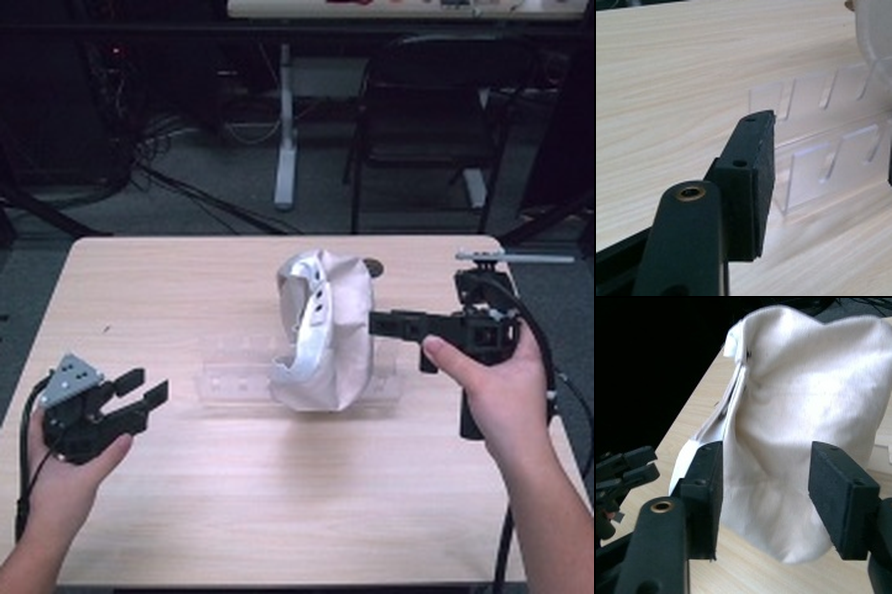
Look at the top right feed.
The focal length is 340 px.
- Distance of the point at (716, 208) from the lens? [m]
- ~0.073 meters
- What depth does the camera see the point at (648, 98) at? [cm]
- ~33.6 centimeters
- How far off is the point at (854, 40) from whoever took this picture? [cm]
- ~41.5 centimeters
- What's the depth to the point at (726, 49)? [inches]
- ~15.5 inches
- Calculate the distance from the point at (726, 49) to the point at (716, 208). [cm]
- ~34.4 centimeters
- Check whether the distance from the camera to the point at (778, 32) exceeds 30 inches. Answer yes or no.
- No
